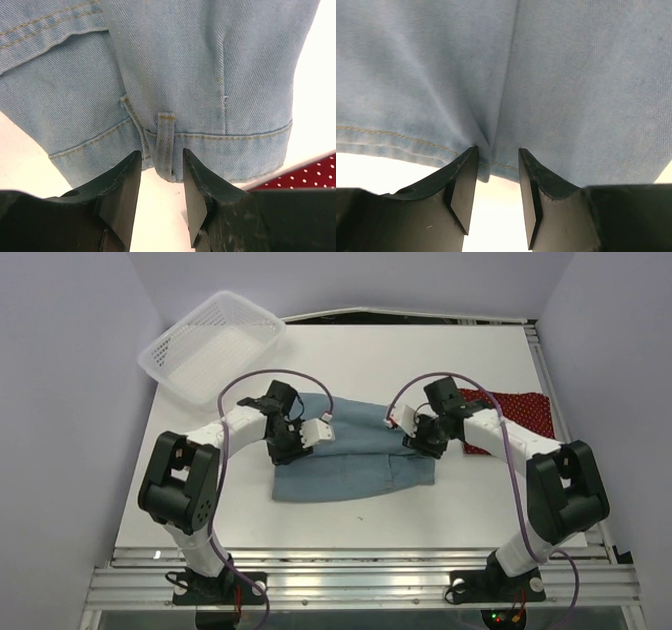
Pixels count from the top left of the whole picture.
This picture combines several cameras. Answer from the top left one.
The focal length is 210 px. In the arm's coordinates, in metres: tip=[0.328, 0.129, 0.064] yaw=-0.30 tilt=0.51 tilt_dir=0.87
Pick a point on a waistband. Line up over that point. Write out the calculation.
Waistband: pixel (167, 141)
Spot straight below the gripper: (160, 150)
Gap right in the image ≈ 0.005 m
Gap up in the image ≈ 0.007 m
Image right, in the arm's axes = (cos(yaw), sin(yaw)) = (cos(-0.30), sin(-0.30)) = (0.955, -0.296)
Image up, in the arm's axes = (-sin(yaw), cos(yaw)) = (0.296, 0.955)
Move = gap right × image right + gap up × image up = 0.005 × (0.955, -0.296) + 0.007 × (0.296, 0.955) = (0.007, 0.005) m
New position = tip + move = (0.328, 0.129) + (0.007, 0.005) = (0.335, 0.134) m
Distance to move = √(0.007² + 0.005²) = 0.009 m
Lined up already (within 0.02 m)? 0.009 < 0.02, so yes
